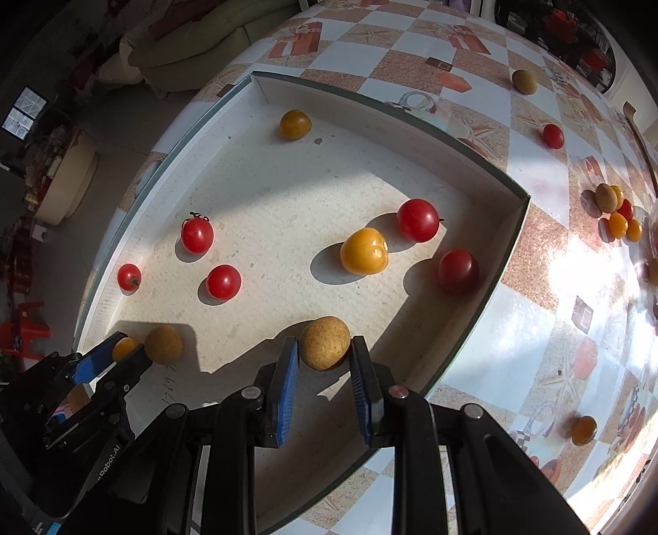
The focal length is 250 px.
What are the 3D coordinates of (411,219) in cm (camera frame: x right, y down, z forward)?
(4.3, -3.1, 11.7)

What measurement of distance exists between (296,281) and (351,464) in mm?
100

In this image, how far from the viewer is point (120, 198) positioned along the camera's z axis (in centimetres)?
102.6

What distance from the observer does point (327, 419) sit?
12.6cm

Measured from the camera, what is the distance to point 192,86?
856 millimetres

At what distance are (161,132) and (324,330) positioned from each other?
1566mm

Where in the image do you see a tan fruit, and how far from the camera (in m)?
(325, 342), 0.110 m

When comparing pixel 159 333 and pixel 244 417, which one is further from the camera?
pixel 159 333

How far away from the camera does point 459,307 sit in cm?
12.0

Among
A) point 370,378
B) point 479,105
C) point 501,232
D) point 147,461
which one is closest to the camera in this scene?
point 147,461

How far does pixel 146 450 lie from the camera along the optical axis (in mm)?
46

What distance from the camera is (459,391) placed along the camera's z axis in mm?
117

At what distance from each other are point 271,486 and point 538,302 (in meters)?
0.208

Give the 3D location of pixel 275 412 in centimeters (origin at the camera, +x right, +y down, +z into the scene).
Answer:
(-1.5, 4.1, 7.0)

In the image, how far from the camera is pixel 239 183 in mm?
161

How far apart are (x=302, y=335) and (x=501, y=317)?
11.4cm

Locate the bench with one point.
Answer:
(534, 173)

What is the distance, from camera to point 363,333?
130 millimetres

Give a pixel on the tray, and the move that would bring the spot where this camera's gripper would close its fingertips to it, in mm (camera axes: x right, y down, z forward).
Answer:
(510, 230), offset (94, -62, -28)
